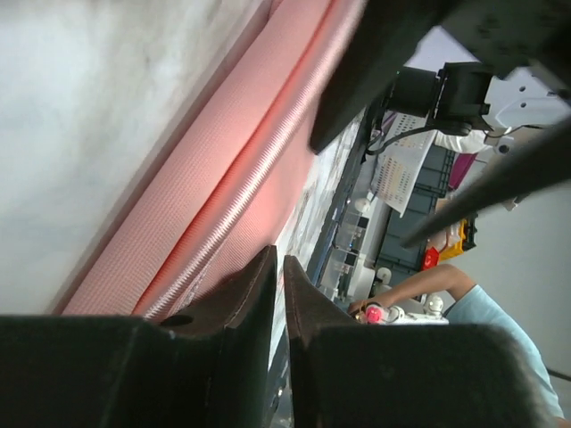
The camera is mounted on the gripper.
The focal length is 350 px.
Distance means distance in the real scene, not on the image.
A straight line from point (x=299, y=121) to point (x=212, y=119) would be 3.2 cm long.
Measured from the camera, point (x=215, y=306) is 8.9 cm away.
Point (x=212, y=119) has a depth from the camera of 8.0 cm.
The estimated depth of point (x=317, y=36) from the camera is 10.4 cm.
